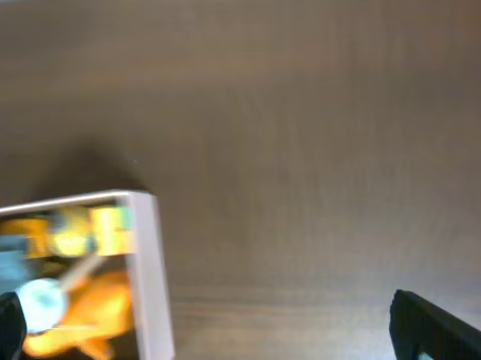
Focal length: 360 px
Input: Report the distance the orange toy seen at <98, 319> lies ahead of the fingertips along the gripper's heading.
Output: Approximately 19.6 centimeters.
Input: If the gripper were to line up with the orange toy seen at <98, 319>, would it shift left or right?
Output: Left.
